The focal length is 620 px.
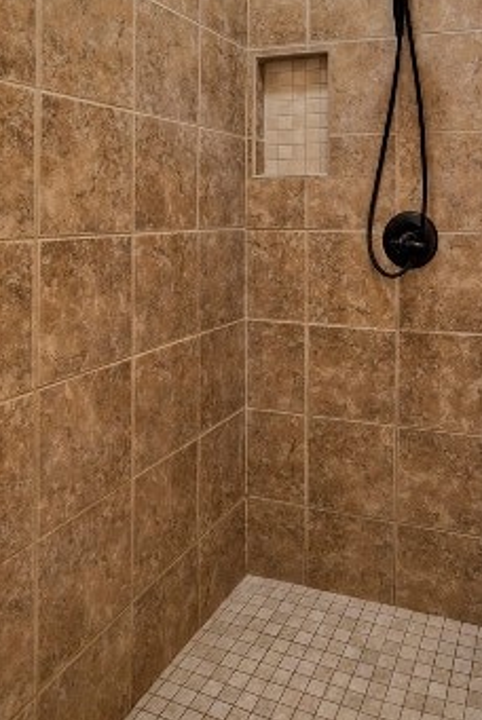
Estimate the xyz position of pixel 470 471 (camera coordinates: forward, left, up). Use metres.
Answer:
(1.78, -0.66, -0.30)

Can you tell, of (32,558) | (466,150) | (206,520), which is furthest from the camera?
(206,520)

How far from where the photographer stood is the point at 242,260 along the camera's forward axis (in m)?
1.96

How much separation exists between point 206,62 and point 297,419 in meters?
1.10

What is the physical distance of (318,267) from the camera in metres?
1.87

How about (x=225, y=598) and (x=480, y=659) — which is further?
(x=225, y=598)

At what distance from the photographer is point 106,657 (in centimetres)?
158

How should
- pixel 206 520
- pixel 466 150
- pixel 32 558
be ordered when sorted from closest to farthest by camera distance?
pixel 32 558 → pixel 466 150 → pixel 206 520

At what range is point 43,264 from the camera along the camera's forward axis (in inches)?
49.1

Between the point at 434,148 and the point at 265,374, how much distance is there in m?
0.87

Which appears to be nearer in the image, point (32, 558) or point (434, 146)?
point (32, 558)

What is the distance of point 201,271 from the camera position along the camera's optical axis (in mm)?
1745

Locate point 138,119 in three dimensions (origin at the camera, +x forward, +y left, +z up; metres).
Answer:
(1.42, 0.24, 0.57)

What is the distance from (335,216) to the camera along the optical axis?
1805 millimetres

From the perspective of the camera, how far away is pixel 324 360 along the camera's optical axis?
192cm

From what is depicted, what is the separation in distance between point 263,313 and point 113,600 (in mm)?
848

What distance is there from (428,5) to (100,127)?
983mm

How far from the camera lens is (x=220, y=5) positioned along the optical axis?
1665mm

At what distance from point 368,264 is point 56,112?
0.97m

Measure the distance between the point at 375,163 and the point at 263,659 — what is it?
137 centimetres

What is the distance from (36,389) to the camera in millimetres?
1282

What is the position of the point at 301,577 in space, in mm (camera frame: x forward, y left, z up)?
(2106, -209, -643)
